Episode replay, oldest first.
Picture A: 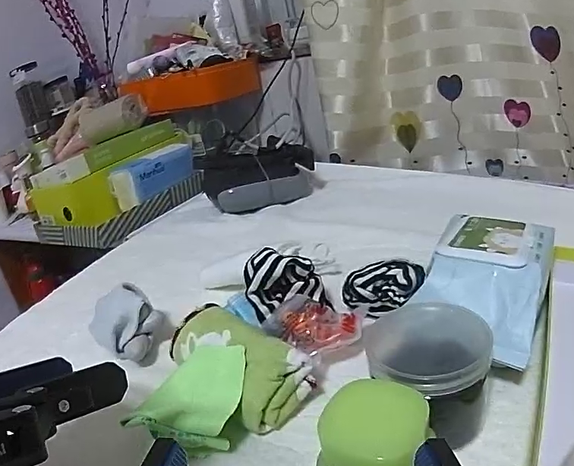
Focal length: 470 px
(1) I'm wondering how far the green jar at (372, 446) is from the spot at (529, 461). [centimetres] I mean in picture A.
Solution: 10.7 centimetres
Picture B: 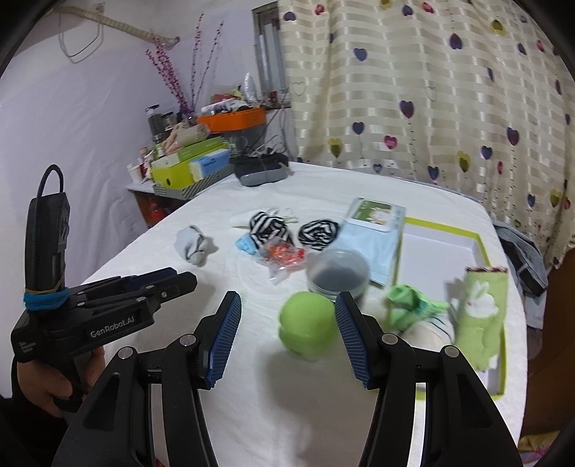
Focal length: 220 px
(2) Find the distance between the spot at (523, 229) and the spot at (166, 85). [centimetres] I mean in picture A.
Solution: 77.7 centimetres
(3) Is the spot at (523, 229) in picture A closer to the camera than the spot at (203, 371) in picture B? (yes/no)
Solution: no
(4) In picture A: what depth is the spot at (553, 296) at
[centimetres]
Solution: 33.6 centimetres
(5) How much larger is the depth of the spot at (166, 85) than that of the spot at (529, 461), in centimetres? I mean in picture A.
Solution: 69.9 centimetres
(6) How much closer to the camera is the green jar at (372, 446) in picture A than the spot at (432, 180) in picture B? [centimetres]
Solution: 42.1 centimetres
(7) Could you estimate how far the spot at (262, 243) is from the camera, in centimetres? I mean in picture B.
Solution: 33.3 centimetres
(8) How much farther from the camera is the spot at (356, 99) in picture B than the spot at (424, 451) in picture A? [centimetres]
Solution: 49.5 centimetres
